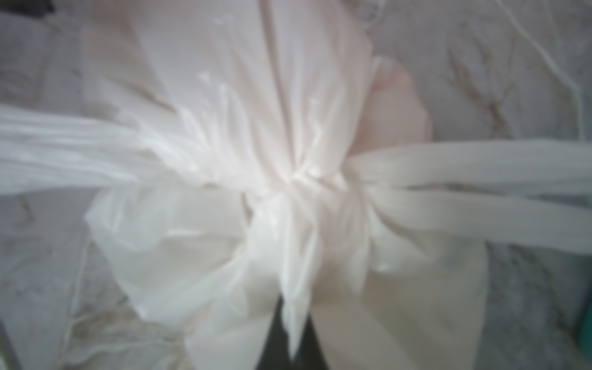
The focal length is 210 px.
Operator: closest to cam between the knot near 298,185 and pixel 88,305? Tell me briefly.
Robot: The knot near 298,185 is nearer the lens.
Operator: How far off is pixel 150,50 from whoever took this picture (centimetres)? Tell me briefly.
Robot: It's about 7.1 cm away.
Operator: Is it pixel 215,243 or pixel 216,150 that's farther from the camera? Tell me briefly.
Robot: Pixel 215,243, it's more distant.
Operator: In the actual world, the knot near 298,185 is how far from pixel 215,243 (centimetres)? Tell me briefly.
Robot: roughly 4.8 cm
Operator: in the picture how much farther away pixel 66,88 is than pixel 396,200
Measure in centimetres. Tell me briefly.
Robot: Pixel 66,88 sits 15.0 cm further back.
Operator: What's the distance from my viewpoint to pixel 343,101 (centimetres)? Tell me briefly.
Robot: Somewhere near 7.4 cm.
